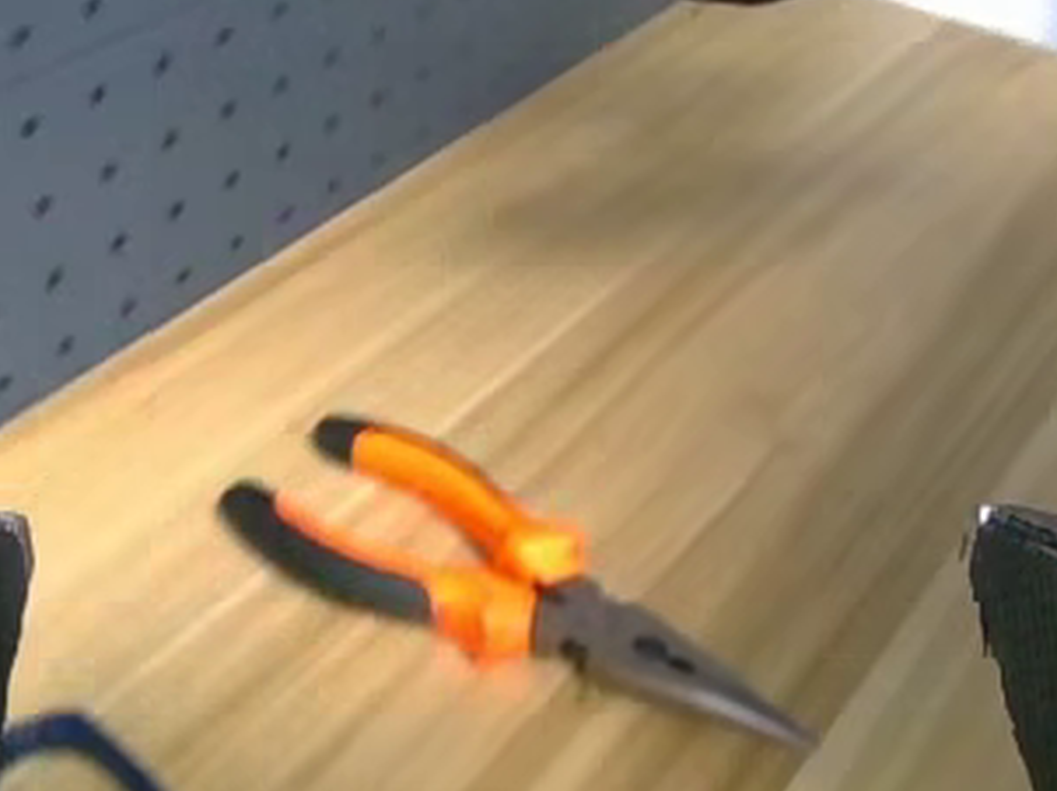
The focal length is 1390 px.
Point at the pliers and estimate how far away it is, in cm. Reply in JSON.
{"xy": [509, 607], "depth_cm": 34.5}
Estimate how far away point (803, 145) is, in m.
0.552
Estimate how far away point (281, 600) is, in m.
0.367
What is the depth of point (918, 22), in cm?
64.5
